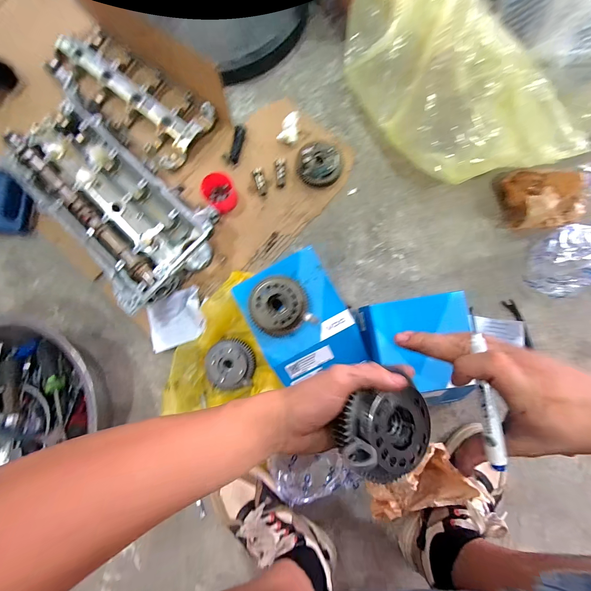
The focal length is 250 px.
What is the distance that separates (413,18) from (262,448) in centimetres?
65.6

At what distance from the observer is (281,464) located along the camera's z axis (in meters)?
0.464

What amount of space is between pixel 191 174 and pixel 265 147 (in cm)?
17.1

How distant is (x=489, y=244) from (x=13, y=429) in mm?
966

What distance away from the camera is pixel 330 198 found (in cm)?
53.5

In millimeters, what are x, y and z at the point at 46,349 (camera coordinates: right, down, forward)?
(-472, 102, 475)

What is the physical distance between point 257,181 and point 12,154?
481mm

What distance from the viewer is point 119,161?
517 mm

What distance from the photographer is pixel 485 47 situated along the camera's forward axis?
1.201 ft

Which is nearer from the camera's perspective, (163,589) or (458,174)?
(458,174)

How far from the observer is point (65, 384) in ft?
1.541

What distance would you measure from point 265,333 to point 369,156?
44.3 cm

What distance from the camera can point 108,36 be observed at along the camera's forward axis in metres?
0.561

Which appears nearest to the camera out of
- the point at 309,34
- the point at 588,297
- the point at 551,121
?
the point at 551,121

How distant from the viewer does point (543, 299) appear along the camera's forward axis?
0.509m

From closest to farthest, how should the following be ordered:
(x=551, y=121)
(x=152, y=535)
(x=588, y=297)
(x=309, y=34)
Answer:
(x=551, y=121) → (x=152, y=535) → (x=588, y=297) → (x=309, y=34)

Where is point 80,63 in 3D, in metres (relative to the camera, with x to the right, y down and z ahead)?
(-0.496, -0.536, 0.577)

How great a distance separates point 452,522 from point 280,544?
0.264 metres

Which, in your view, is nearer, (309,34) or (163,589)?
(163,589)

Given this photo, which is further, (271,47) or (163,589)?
(271,47)

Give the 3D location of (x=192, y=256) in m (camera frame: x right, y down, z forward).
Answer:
(-0.186, -0.071, 0.454)

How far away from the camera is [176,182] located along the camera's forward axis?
54.0cm

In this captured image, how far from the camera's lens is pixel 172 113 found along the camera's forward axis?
545mm
